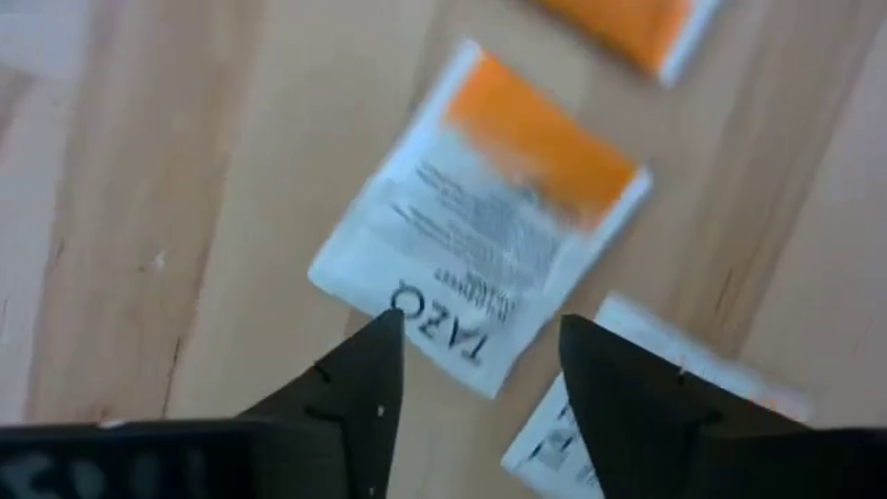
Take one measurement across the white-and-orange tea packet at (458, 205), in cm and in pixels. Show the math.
Physical span ≈ 6.9 cm
Edges: (386, 157), (576, 285)
Apparent span = √((576 - 386)² + (285 - 157)²) = 229 px
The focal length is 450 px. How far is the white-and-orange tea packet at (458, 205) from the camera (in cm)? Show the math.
Distance from the camera = focal length · physical span / apparent span = 450 · 6.9 / 229 = 13.6 cm
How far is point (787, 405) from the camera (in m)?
0.151
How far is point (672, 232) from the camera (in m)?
0.139
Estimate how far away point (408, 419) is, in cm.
14.5
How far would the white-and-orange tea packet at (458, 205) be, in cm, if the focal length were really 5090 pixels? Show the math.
Distance from the camera = focal length · physical span / apparent span = 5090 · 6.9 / 229 = 153.4 cm
